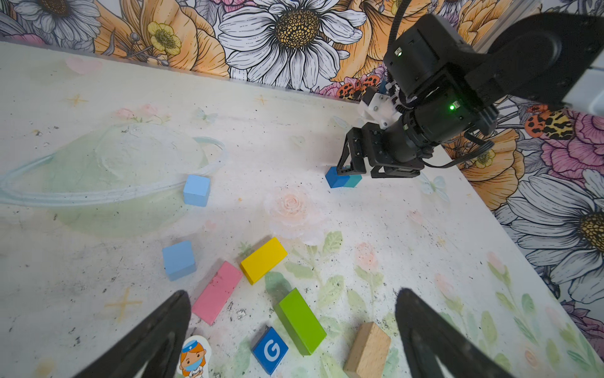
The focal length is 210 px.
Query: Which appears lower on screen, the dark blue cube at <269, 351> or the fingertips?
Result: the dark blue cube at <269, 351>
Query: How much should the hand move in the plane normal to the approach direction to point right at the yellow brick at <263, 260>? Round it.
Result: left: 4 cm / down: 13 cm
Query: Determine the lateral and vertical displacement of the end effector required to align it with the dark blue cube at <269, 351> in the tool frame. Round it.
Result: left: 3 cm / down: 18 cm
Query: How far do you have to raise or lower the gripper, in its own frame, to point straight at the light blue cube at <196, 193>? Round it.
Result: down: 6 cm
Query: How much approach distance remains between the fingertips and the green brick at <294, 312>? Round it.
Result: 10 cm
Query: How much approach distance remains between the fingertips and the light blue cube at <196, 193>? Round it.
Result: 20 cm
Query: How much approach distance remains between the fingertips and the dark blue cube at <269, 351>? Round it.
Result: 7 cm
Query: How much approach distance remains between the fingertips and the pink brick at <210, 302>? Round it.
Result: 10 cm
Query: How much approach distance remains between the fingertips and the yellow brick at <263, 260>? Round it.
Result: 15 cm
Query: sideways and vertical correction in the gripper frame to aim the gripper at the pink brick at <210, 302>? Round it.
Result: left: 9 cm / down: 14 cm
